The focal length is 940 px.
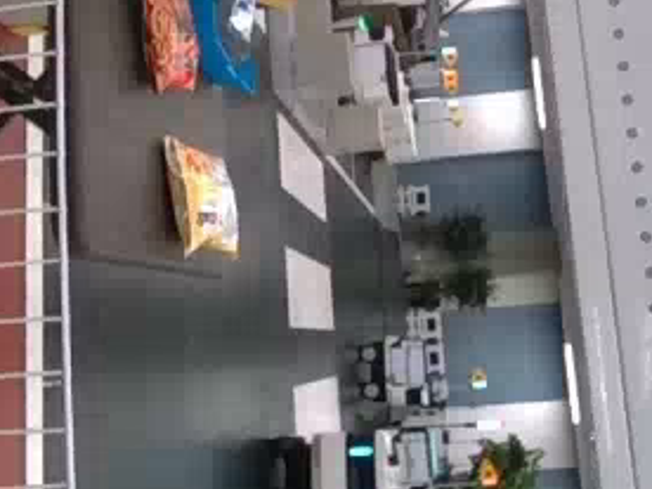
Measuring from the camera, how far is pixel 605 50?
42.8 centimetres

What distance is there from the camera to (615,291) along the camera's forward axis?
1.380 feet

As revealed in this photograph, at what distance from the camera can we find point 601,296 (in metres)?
0.42

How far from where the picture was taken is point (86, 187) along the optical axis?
47.08 inches

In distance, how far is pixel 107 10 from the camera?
1.31 metres

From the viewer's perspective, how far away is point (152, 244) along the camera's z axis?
1399 millimetres

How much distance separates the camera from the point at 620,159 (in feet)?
1.39

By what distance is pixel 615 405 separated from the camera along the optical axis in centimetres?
41.6

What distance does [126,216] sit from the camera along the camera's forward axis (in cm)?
131.7
